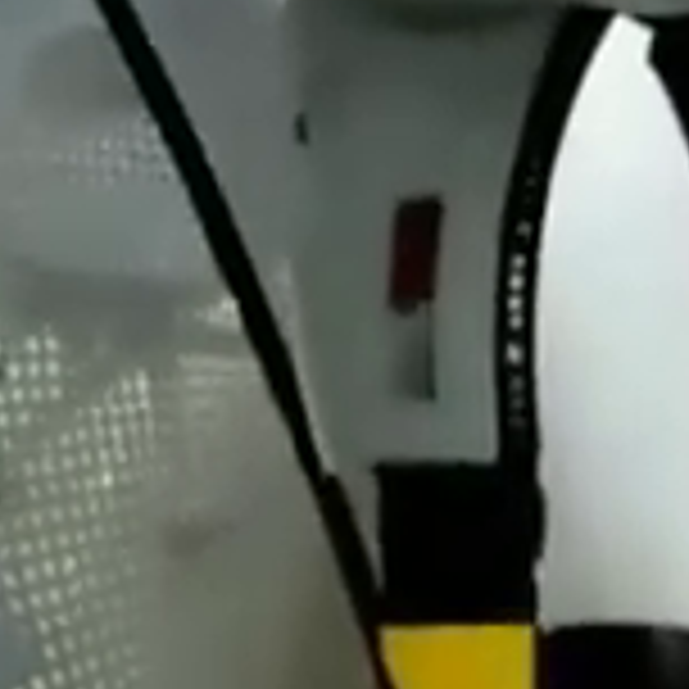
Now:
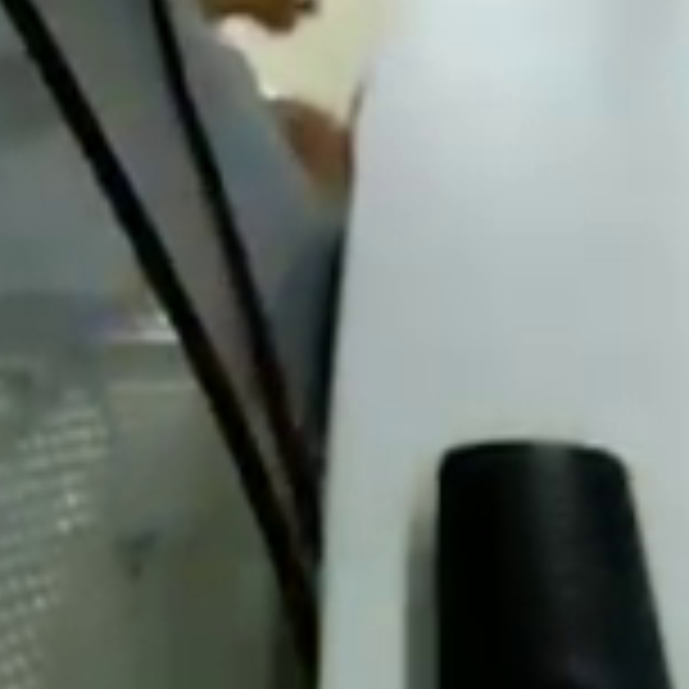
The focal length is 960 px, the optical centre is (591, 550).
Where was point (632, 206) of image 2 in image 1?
out of view
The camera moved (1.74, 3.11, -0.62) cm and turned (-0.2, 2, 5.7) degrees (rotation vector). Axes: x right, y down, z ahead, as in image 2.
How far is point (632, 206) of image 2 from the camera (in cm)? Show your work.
Match in image 1: out of view, so can't triangulate
Estimated depth ≈ 26.9 cm
